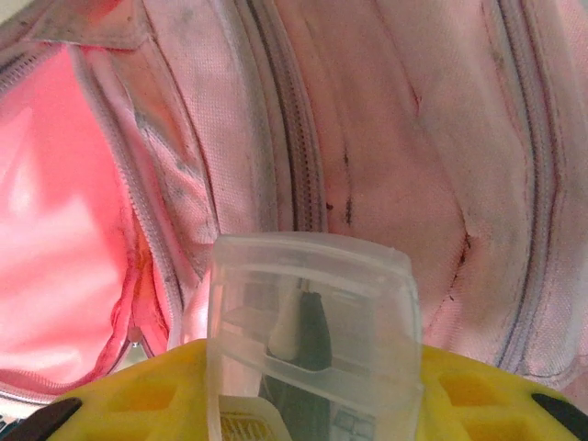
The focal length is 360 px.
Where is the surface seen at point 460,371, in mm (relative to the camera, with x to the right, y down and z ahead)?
(33, 29, 71)

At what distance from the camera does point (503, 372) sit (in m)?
0.07

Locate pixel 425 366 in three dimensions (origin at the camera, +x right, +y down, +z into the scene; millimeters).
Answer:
(27, 29, 73)

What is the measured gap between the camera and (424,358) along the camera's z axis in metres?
0.08

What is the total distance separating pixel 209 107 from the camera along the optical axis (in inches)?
3.78

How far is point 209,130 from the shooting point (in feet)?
0.32

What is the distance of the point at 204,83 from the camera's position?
96mm

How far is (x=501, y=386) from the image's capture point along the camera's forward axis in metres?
0.07

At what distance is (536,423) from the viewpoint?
56 millimetres

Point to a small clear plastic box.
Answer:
[312,294]

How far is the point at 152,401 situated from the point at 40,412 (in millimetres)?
17

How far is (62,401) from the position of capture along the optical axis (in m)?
0.06
